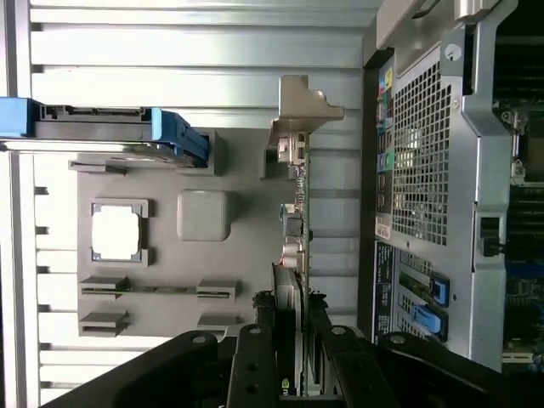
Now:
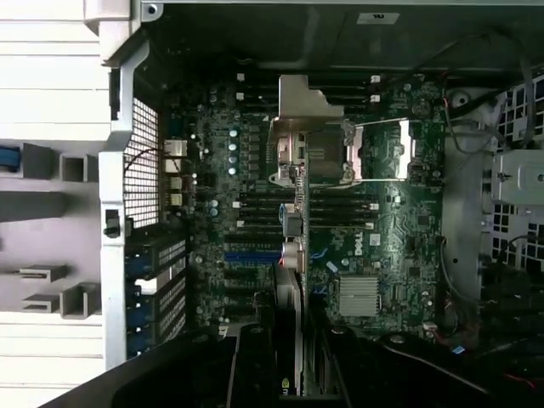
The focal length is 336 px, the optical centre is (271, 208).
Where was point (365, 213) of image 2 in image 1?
out of view
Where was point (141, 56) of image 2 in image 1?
[508, 8]
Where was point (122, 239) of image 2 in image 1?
[502, 257]
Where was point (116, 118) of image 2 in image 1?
[469, 92]
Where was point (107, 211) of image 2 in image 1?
[483, 219]
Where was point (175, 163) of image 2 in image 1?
[409, 157]
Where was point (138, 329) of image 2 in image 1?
hidden
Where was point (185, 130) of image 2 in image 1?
hidden
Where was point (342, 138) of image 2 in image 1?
out of view
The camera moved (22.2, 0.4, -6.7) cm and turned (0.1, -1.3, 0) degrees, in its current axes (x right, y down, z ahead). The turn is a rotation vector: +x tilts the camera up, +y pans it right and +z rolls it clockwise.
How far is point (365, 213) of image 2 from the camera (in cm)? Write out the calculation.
Same point in image 1: out of view, so can't triangulate
Depth ~ 37.0 cm
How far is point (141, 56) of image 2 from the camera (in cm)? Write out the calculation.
Same point in image 1: (508, 8)
Lens distortion: small
With the camera's turn undone = (508, 8) rotated by (-0.1, 1.3, 0) degrees = (519, 5)
Parallax in x = 519 - 141 = 378 px
Pixels from centre = 519 - 271 = 248 px
Depth = (focal length * move right - pixels from centre * move ahead) / parallax = (336 * 22.2 - 248 * (-6.7)) / 378 = (7459.2 - (-1661.6)) / 378 = 9120.8 / 378 = 24.1 cm
